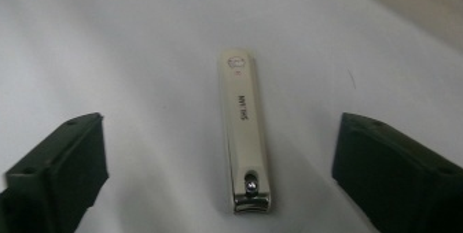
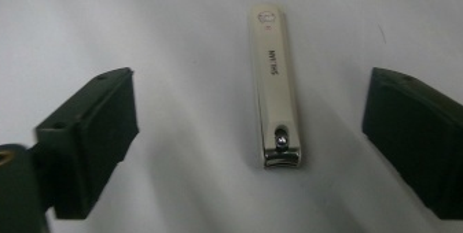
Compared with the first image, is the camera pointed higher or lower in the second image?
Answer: Lower.
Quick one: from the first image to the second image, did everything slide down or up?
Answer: Up.
